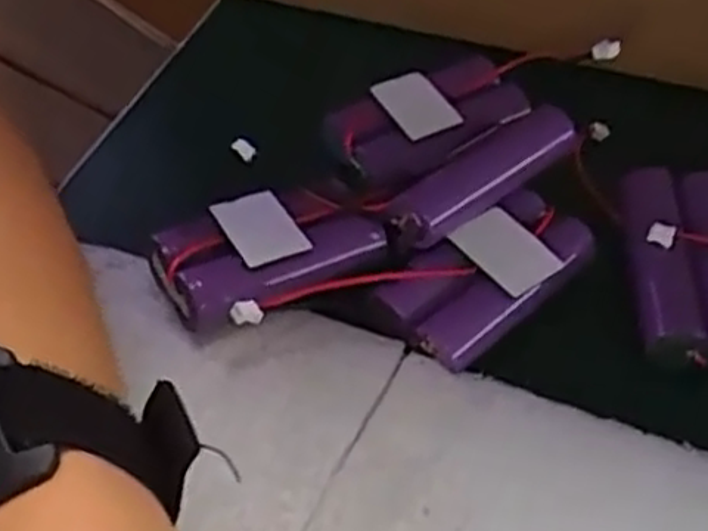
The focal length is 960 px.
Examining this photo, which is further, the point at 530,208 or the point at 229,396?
the point at 530,208

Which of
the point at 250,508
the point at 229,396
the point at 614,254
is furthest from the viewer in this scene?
the point at 614,254

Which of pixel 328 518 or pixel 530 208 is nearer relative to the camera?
pixel 328 518

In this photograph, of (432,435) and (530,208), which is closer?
(432,435)

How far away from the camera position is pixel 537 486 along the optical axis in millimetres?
250

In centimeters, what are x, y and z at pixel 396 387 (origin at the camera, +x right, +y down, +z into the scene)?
(1.2, 3.4, 27.0)

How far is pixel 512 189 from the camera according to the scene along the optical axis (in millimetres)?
306

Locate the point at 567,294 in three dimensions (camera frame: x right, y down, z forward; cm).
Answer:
(6.6, 0.9, 29.7)

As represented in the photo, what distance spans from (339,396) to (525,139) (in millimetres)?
108

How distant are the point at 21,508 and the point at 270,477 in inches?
3.28

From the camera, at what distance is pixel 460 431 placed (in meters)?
0.262

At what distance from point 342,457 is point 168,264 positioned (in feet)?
0.256

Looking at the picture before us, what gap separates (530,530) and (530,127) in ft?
0.445

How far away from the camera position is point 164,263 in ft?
0.929

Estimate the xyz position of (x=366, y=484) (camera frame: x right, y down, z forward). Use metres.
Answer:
(0.003, 0.057, 0.250)

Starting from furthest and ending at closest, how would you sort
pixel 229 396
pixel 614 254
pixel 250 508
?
pixel 614 254, pixel 229 396, pixel 250 508

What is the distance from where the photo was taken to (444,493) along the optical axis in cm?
24.8

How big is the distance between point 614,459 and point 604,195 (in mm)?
94

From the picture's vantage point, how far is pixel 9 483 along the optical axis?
0.586ft

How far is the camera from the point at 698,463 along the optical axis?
254mm

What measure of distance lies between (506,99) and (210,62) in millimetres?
131

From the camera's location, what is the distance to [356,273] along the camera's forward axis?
0.288 m

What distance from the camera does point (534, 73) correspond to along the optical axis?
13.93 inches
